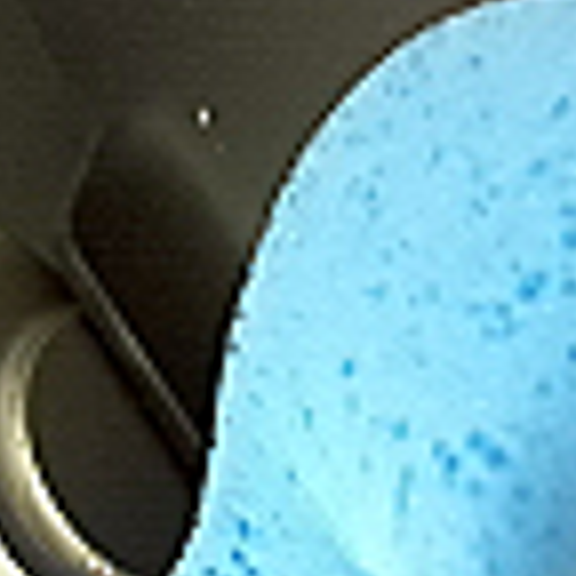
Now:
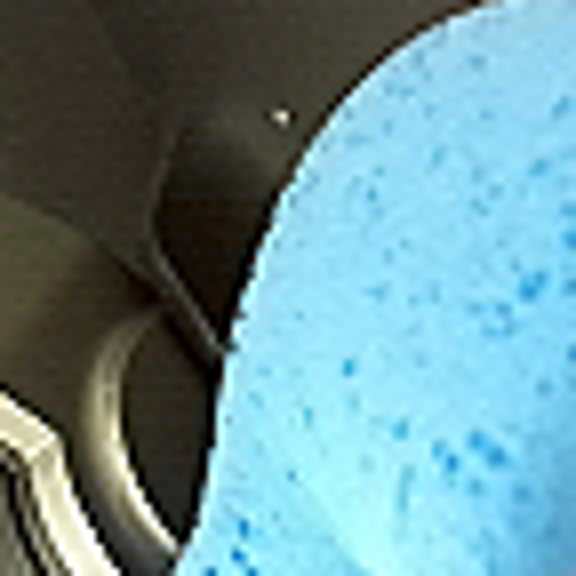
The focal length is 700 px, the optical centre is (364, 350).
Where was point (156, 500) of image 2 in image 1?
[60, 498]
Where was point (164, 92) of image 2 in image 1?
[90, 89]
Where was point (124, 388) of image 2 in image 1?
[31, 386]
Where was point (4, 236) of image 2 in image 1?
out of view
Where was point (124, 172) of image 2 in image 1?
[53, 168]
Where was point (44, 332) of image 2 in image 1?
out of view
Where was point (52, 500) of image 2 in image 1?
out of view
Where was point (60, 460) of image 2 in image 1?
out of view
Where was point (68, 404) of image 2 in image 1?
out of view
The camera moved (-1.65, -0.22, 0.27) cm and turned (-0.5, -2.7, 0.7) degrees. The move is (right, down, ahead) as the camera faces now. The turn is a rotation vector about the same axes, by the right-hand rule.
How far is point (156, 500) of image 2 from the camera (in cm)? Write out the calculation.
Same point in image 1: (60, 498)
Lens distortion: small
Corrected for the turn = (60, 498) rotated by (0.5, 2.7, -0.7) degrees = (101, 492)
Disparity in x = 101 − 156 = -55 px
Pixels from centre = 101 − 364 = -263 px
Depth = (focal length × move right − pixels from centre × move ahead) / disparity = (700 × (-1.65) − (-263) × 0.27) / (-55) = (-1155 − (-71.01)) / (-55) = -1083.99 / (-55) = 19.7 cm
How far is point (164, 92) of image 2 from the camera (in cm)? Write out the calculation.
Same point in image 1: (90, 89)
Lens distortion: small
Corrected for the turn = (90, 89) rotated by (0.5, 2.7, -0.7) degrees = (123, 90)
Disparity in x = 123 − 164 = -41 px
Pixels from centre = 123 − 364 = -241 px
Depth = (focal length × move right − pixels from centre × move ahead) / disparity = (700 × (-1.65) − (-241) × 0.27) / (-41) = (-1155 − (-65.07)) / (-41) = -1089.93 / (-41) = 26.6 cm
